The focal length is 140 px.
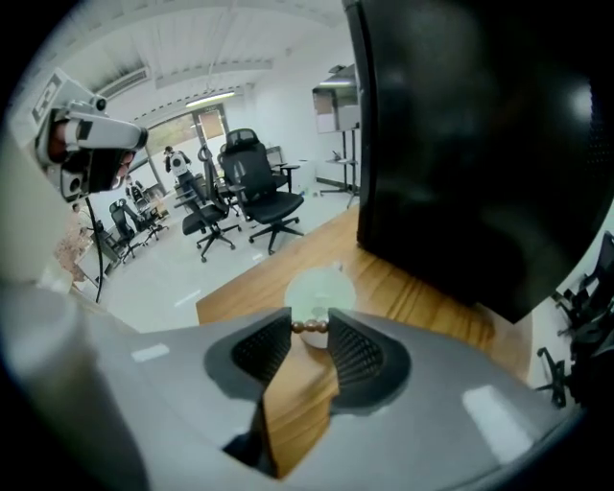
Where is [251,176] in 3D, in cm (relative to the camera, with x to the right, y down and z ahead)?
(-57.6, -64.4, 132.3)

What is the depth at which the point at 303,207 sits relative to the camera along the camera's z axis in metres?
2.10

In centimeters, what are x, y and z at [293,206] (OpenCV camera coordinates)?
(-14.4, -30.6, 125.5)

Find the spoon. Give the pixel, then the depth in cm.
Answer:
(309,328), 10.4 cm

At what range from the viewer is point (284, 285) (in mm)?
280

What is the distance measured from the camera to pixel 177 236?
213.9 centimetres

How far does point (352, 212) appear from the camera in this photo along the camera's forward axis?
1.505ft

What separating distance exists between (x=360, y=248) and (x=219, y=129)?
5594 millimetres

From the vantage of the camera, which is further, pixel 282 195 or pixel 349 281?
pixel 282 195

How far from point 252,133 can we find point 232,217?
1494 mm

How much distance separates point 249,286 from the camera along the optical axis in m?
0.29

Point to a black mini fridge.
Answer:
(481, 144)

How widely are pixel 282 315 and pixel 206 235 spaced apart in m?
2.34

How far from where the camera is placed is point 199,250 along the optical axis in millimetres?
1688

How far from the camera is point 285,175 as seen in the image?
2020 millimetres

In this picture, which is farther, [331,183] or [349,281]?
[331,183]

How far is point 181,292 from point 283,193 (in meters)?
1.55

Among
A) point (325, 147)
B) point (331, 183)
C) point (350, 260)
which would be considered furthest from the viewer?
point (331, 183)

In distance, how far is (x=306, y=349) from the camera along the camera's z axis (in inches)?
7.24
